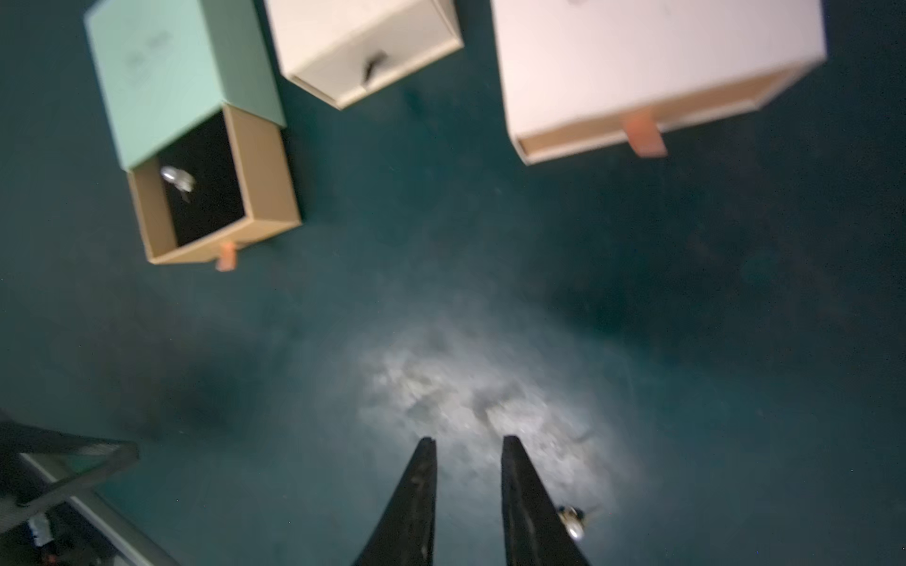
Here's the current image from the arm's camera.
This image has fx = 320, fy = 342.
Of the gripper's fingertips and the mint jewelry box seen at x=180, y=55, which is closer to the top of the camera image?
the mint jewelry box seen at x=180, y=55

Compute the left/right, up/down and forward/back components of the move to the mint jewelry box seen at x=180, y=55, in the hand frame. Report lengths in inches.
left 6.2 / up 4.5 / forward 5.7

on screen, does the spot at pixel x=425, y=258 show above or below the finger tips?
above

